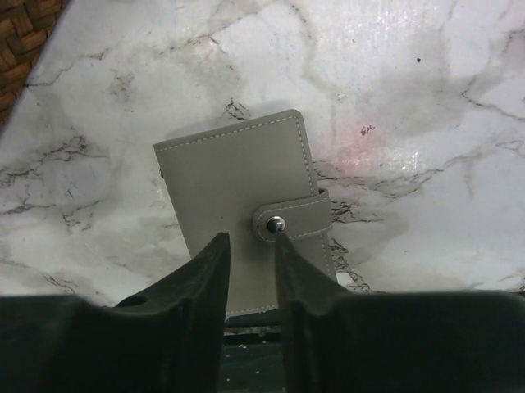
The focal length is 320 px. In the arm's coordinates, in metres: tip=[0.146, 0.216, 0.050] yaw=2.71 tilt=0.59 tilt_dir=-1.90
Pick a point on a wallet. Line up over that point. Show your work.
Wallet: pixel (235, 178)
Spot straight below the gripper: (257, 218)
Gap right in the picture ≈ -0.013 m
Gap up in the picture ≈ 0.021 m
Picture right, in the arm's axes = (cos(yaw), sin(yaw)) = (cos(2.71), sin(2.71)) = (-0.908, 0.418)
Picture up, in the arm's axes = (-sin(yaw), cos(yaw)) = (-0.418, -0.908)
Move = gap right × picture right + gap up × picture up = -0.013 × (-0.908, 0.418) + 0.021 × (-0.418, -0.908) = (0.003, -0.025) m
Goal = tip + move = (0.146, 0.216) + (0.003, -0.025) = (0.149, 0.191) m
Distance to move = √(0.003² + (-0.025)²) = 0.025 m
Lined up already (within 0.02 m)? 0.025 ≥ 0.02, so no
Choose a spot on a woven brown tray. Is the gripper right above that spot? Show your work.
Woven brown tray: pixel (28, 20)
Spot straight below the gripper: (257, 218)
Gap right in the picture ≈ -0.099 m
Gap up in the picture ≈ 0.098 m
Picture right, in the arm's axes = (cos(yaw), sin(yaw)) = (cos(2.71), sin(2.71)) = (-0.908, 0.418)
Picture up, in the arm's axes = (-sin(yaw), cos(yaw)) = (-0.418, -0.908)
Move = gap right × picture right + gap up × picture up = -0.099 × (-0.908, 0.418) + 0.098 × (-0.418, -0.908) = (0.049, -0.130) m
Goal = tip + move = (0.146, 0.216) + (0.049, -0.130) = (0.195, 0.086) m
Distance to move = √(0.049² + (-0.130)²) = 0.139 m
Lined up (within 0.02 m)? 0.139 ≥ 0.02, so no
